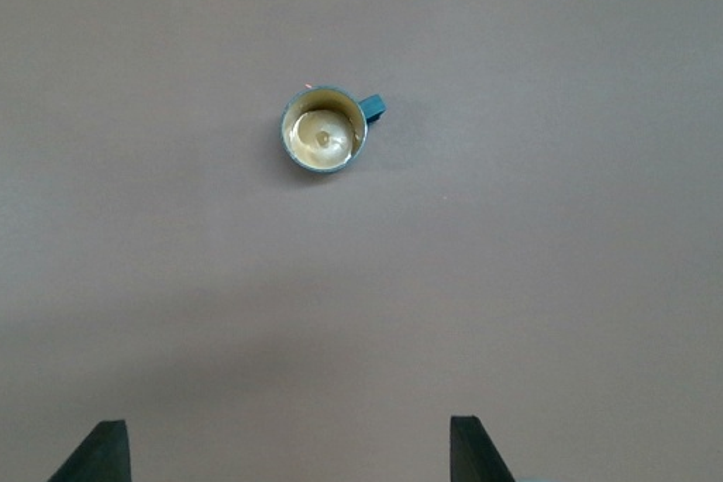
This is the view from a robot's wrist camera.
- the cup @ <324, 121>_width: 88 mm
